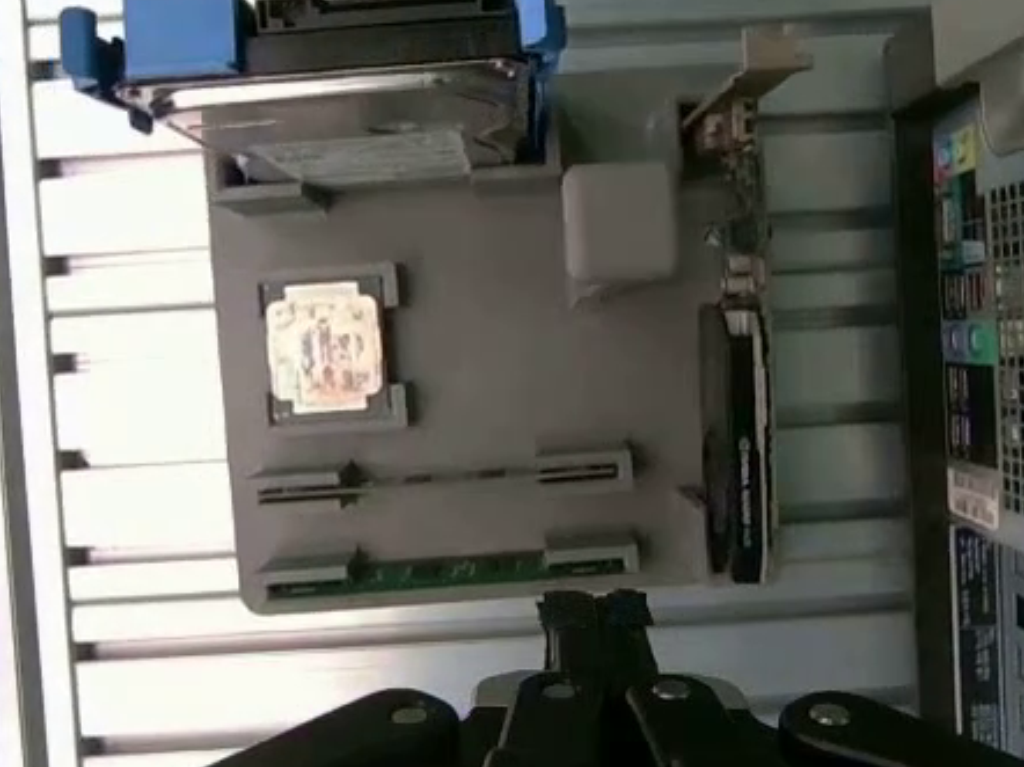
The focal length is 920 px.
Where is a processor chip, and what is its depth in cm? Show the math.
Location: (327, 358)
Edge pixels: (319, 283), (330, 410)
Size in the image = √((330 − 319)² + (410 − 283)²) = 127 px
True size ≈ 4.9 cm
Depth = focal length × true size ÷ size in the image = 920 × 4.9 ÷ 127 = 35.5 cm
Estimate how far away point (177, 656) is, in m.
0.374
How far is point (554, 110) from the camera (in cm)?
32.6
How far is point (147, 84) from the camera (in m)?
0.215
